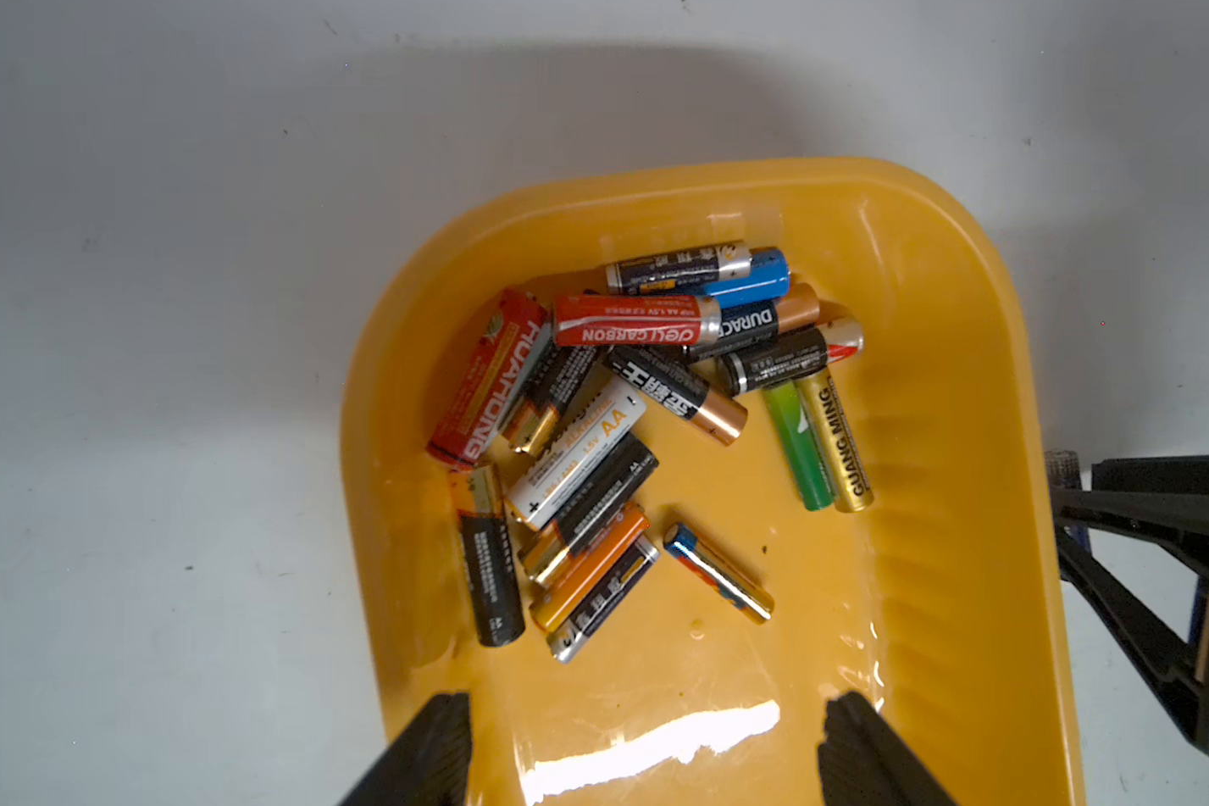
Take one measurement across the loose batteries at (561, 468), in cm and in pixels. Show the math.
Physical size ~ 4.8 cm
Edge pixels: (518, 519), (633, 387)
Apparent size = sqrt((633 - 518)**2 + (519 - 387)**2) = 175 px
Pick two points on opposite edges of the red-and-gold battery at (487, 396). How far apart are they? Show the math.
Physical size ~ 4.7 cm
Edge pixels: (454, 465), (536, 299)
Apparent size = sqrt((536 - 454)**2 + (465 - 299)**2) = 185 px
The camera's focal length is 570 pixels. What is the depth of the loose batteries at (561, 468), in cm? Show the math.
Depth = focal length * physical size / apparent size = 570 * 4.8 / 175 = 15.6 cm
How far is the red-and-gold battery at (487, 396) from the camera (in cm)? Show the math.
Depth = focal length * physical size / apparent size = 570 * 4.7 / 185 = 14.5 cm
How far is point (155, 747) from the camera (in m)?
0.153
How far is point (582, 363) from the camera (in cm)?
16.5
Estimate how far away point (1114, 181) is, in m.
0.237
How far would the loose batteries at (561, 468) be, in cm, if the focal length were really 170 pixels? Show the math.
Depth = focal length * physical size / apparent size = 170 * 4.8 / 175 = 4.7 cm
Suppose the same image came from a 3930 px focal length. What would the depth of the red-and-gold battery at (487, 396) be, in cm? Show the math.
Depth = focal length * physical size / apparent size = 3930 * 4.7 / 185 = 99.8 cm
